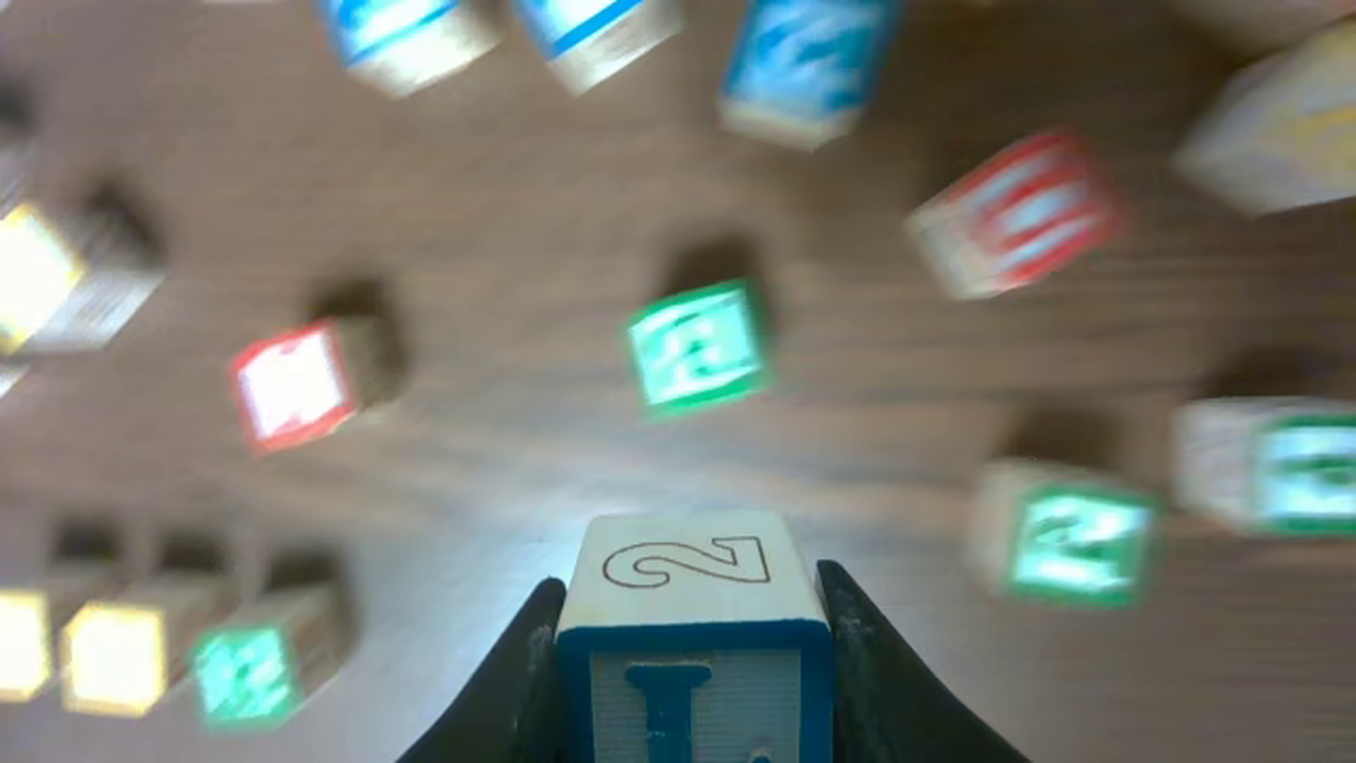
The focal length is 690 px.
If this photo were converted to a disparity image with closer points shown lighter, which would be darker, the cube at pixel x=693, y=639 or the green-topped block at pixel x=693, y=335?
the green-topped block
After a quarter turn clockwise of the image, which of the green-topped block at pixel x=693, y=335 or the cube at pixel x=693, y=639 lies closer to the left edge?
the cube
